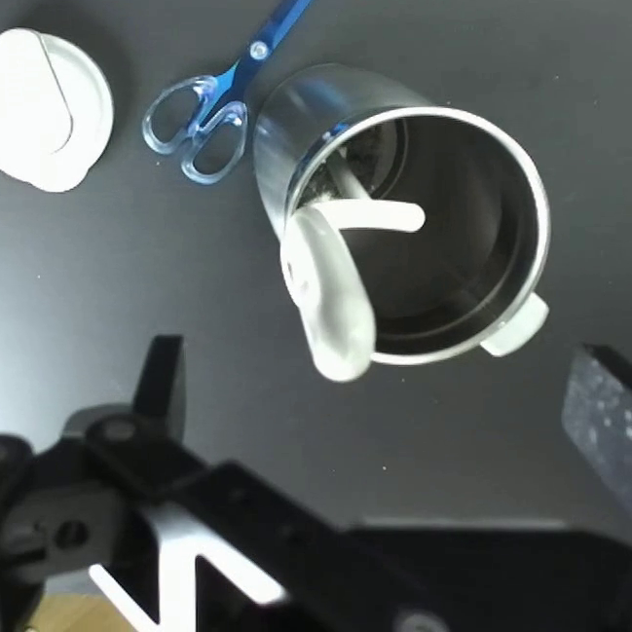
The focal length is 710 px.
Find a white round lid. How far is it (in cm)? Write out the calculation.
Pixel: (36, 85)
Edges: (6, 172), (71, 43)
Size in the image = sqrt((71 - 6)**2 + (172 - 43)**2) = 144 px
Real size ~ 8.8 cm
Distance from the camera = focal length * real size / size in the image = 710 * 8.8 / 144 = 43.4 cm
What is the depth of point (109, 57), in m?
0.430
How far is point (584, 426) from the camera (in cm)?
15.3
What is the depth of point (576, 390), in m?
0.158
